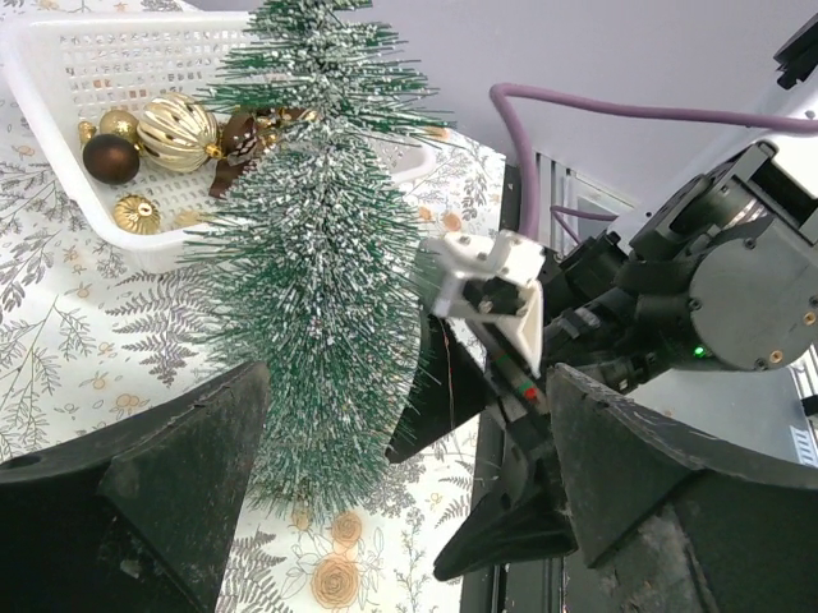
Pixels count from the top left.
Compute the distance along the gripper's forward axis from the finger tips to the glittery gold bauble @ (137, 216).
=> about 28.1 centimetres
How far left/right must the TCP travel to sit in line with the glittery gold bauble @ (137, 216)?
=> left 25.4 centimetres
